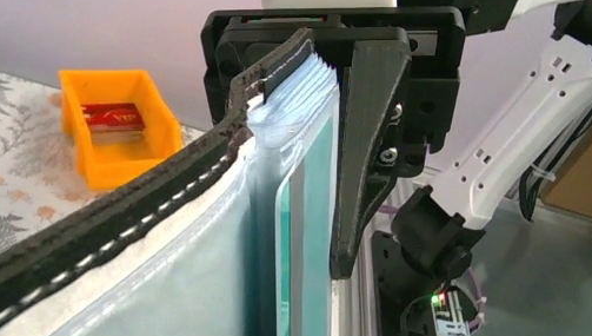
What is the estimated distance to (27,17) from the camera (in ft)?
2.557

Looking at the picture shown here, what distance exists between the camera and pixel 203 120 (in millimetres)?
864

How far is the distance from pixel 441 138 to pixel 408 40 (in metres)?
0.049

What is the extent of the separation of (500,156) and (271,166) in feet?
1.504

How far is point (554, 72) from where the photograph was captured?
479 mm

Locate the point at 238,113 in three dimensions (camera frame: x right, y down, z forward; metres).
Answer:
(-0.011, -0.010, 0.095)

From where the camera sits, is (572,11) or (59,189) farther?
(59,189)

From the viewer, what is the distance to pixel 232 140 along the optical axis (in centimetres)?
8.7

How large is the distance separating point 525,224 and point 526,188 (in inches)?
2.50

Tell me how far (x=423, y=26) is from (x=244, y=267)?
0.468 ft

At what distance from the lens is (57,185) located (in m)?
0.606

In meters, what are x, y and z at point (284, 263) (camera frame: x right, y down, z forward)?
(-0.002, 0.019, 0.103)

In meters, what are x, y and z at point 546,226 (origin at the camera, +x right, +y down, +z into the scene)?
(0.418, 0.099, 0.862)

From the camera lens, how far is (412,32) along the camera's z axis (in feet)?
0.656

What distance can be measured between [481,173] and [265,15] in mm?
373

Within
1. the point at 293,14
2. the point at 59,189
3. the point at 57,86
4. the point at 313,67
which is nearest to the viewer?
the point at 313,67

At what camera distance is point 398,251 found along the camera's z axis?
627 millimetres

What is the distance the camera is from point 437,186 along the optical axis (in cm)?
54.7

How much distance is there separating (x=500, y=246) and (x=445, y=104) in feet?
2.095

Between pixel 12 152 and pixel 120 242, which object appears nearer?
pixel 120 242

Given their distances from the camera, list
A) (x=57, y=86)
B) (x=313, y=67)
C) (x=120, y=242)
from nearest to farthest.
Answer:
(x=120, y=242) → (x=313, y=67) → (x=57, y=86)

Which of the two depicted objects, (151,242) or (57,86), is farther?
(57,86)

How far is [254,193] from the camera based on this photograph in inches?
3.72
